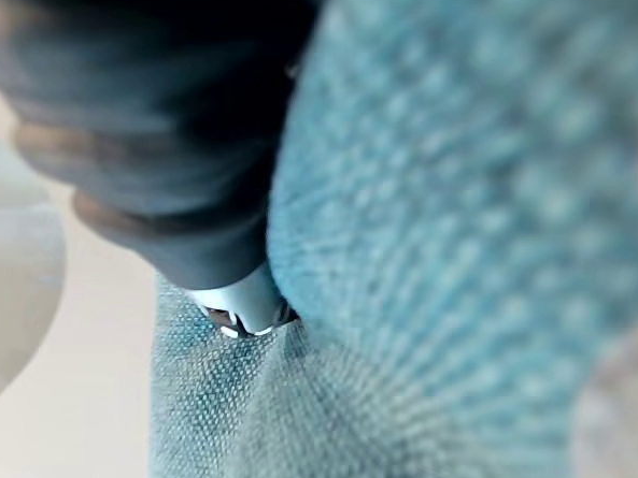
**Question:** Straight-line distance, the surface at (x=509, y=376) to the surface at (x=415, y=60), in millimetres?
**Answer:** 50 millimetres

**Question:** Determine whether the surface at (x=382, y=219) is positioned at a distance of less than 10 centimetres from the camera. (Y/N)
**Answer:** Y

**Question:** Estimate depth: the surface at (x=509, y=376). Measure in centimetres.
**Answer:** 5.2 centimetres

